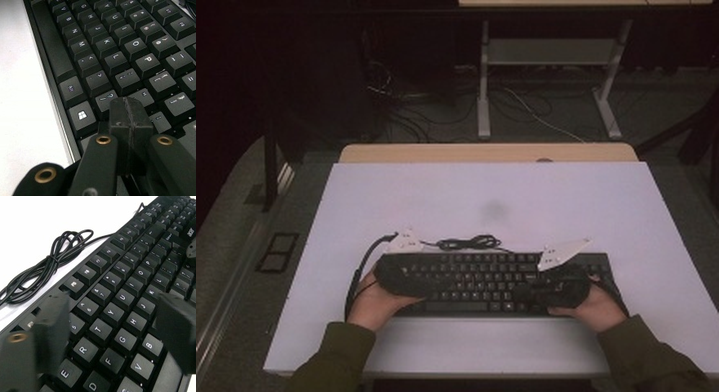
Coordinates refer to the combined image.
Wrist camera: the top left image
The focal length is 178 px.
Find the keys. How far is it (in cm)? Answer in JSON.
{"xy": [129, 53], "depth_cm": 13.5}
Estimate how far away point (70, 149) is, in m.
0.111
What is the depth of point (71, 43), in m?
0.154
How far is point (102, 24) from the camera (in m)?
0.155
